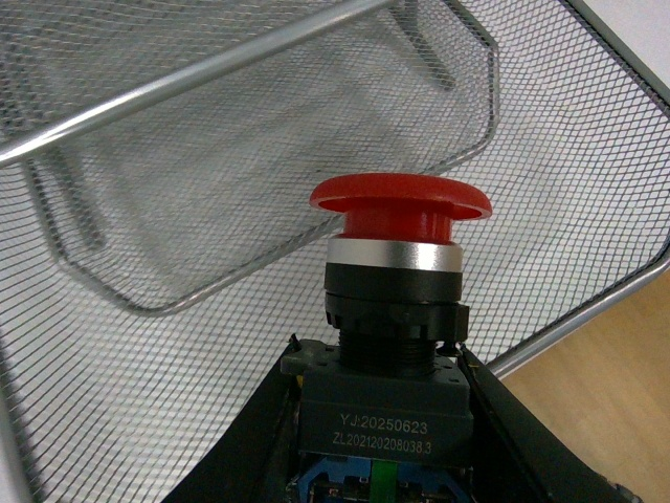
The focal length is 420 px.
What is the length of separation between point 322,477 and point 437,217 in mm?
53

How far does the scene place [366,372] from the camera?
0.257 ft

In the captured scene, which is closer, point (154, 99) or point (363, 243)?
point (363, 243)

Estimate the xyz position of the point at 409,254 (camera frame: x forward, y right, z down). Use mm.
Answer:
(77, 14, -1)

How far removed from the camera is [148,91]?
0.133 meters

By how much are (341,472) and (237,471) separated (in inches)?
0.83

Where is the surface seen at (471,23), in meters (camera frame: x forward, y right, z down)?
(0.190, 0.063, -0.107)

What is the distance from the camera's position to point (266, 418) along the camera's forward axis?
74mm

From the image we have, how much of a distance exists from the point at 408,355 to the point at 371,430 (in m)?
0.015

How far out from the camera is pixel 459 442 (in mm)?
73

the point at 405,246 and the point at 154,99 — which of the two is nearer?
the point at 405,246

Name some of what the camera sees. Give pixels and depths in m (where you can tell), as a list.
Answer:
- rack (188,177)
- red mushroom cap (401,204): 0.077 m

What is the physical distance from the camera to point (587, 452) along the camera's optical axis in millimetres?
880

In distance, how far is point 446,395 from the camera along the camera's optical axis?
0.243 feet

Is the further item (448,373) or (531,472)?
(448,373)

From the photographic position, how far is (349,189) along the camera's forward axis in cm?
7.8

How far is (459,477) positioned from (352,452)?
0.069 feet

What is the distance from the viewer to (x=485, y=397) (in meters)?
0.081
